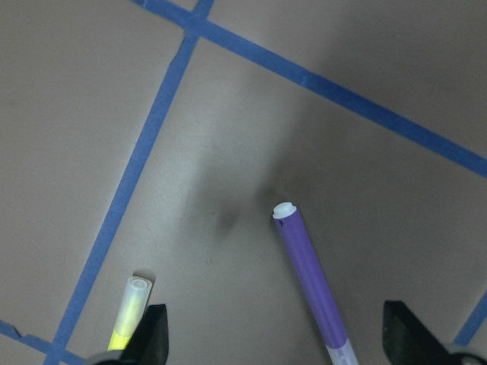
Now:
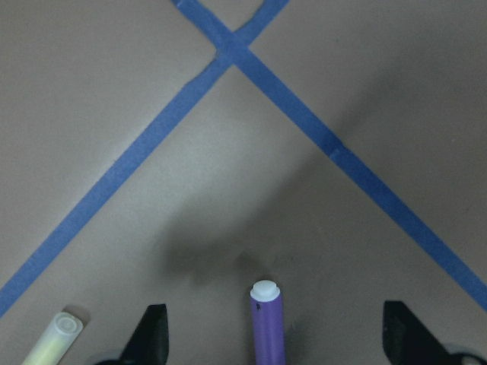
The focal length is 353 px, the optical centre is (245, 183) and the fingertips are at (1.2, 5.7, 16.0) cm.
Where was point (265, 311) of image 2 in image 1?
[288, 225]
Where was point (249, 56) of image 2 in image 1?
[210, 26]
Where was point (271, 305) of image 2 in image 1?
[292, 220]
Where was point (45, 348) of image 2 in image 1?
[128, 306]
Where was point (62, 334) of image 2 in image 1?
[138, 290]
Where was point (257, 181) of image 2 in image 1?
[250, 124]
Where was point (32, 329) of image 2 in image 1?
[114, 297]
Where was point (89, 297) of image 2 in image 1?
[150, 259]
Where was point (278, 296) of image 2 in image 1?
[296, 212]
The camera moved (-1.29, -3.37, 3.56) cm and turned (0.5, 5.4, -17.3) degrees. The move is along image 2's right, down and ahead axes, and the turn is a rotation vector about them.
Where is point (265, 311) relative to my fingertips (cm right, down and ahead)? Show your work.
Same point in image 1: (288, 225)
Lens distortion: small
Corrected for the turn = (288, 225) rotated by (-0.5, -5.4, 17.3) degrees = (240, 234)
Shift in y = 234 - 311 = -77 px
Pixels from centre = 234 - 183 = 51 px
Depth = (focal length * move down - pixels from centre * move ahead) / shift = (353 * (-3.37) - 51 * 3.56) / (-77) = (-1189.61 - 181.56) / (-77) = -1371.17 / (-77) = 17.8 cm
Right of the camera = (x - centre x) * depth / focal length = (265 - 245) * 17.8 / 353 = 1.0 cm
Down from the camera = (y - centre y) * depth / focal length = (311 - 183) * 17.8 / 353 = 6.5 cm
From the fingertips = (right, down, depth) - fingertips = (1.0, 6.5, 17.8) - (1.2, 5.7, 16.0) = (-0.2, 0.8, 1.8) cm
If I closed now, would that point be between the fingertips? no
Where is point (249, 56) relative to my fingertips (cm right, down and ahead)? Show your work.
Same point in image 1: (210, 26)
Lens distortion: small
Corrected for the turn = (210, 26) rotated by (-0.5, -5.4, 17.3) degrees = (225, 20)
Shift in y = 20 - 56 = -36 px
Pixels from centre = 20 - 183 = -163 px
Depth = (focal length * move down - pixels from centre * move ahead) / shift = (353 * (-3.37) - (-163) * 3.56) / (-36) = (-1189.61 - (-580.28)) / (-36) = -609.33 / (-36) = 16.9 cm
Right of the camera = (x - centre x) * depth / focal length = (249 - 245) * 16.9 / 353 = 0.2 cm
Down from the camera = (y - centre y) * depth / focal length = (56 - 183) * 16.9 / 353 = -6.1 cm
From the fingertips = (right, down, depth) - fingertips = (0.2, -6.1, 16.9) - (1.2, 5.7, 16.0) = (-1.0, -11.8, 0.9) cm
If I closed now, would that point be between the fingertips? no
